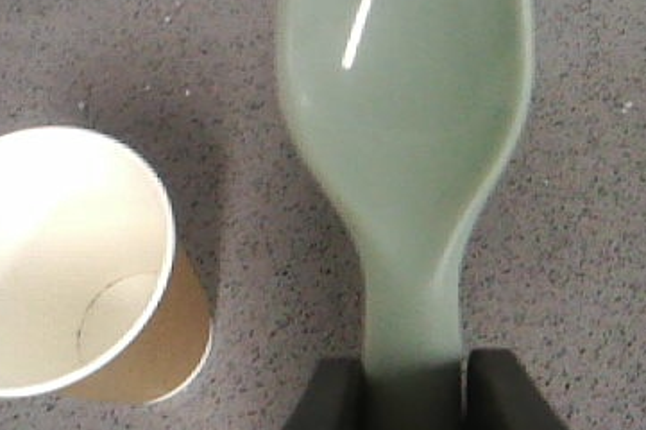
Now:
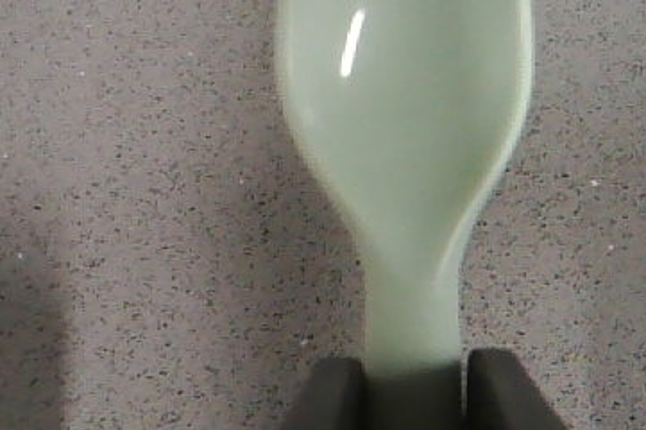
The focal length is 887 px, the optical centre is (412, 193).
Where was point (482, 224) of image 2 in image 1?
[619, 106]
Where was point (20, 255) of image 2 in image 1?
[188, 92]
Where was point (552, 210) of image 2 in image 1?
out of view
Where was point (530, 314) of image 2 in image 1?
out of view
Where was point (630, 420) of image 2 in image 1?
out of view
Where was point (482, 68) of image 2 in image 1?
moved
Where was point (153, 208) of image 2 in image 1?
hidden
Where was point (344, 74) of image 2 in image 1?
moved
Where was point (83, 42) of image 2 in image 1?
out of view
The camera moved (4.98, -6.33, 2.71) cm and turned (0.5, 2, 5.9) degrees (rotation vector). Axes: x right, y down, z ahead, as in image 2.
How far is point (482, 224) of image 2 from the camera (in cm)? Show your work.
In image 1: (619, 106)
Lens distortion: small
With the camera's turn undone = (619, 106) rotated by (-0.5, -2, -5.9) degrees = (577, 95)
Shift in y = 95 − 224 = -129 px
Pixels from centre = 95 − 193 = -98 px
Depth = (focal length × move down − pixels from centre × move ahead) / shift = (887 × (-6.33) − (-98) × 2.71) / (-129) = (-5614.71 − (-265.58)) / (-129) = -5349.13 / (-129) = 41.5 cm
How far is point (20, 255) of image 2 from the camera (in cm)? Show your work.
In image 1: (188, 92)
Lens distortion: small
With the camera's turn undone = (188, 92) rotated by (-0.5, -2, -5.9) degrees = (146, 124)
Shift in y = 124 − 255 = -131 px
Pixels from centre = 124 − 193 = -69 px
Depth = (focal length × move down − pixels from centre × move ahead) / shift = (887 × (-6.33) − (-69) × 2.71) / (-131) = (-5614.71 − (-186.99)) / (-131) = -5427.72 / (-131) = 41.4 cm
